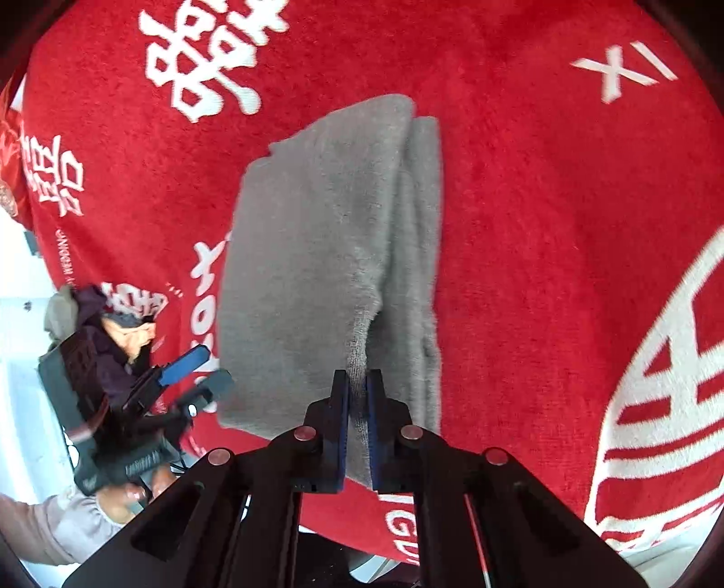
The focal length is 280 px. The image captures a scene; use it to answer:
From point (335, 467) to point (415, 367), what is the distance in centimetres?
9.8

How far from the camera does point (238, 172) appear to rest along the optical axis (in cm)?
32.9

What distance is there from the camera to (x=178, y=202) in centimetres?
36.4

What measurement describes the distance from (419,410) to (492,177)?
15.7cm

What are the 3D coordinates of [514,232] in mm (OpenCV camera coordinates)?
(95, -49, 146)

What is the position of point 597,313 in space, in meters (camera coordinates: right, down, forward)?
(0.134, 0.001, 0.114)

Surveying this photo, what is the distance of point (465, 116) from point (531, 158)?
0.068 metres

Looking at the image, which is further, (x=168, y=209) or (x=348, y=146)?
(x=168, y=209)

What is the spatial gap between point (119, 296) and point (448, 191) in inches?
39.96

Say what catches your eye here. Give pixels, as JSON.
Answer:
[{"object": "cloth", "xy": [317, 253]}]

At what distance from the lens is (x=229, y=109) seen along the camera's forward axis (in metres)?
0.231

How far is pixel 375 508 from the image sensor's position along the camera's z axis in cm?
17.9

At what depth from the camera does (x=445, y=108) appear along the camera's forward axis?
7.04 inches

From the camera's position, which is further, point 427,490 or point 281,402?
point 281,402

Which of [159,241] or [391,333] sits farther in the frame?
[159,241]

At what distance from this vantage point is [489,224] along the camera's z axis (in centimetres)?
15.5

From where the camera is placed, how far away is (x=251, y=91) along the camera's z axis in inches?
8.41

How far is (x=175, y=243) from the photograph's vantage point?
1.512 ft
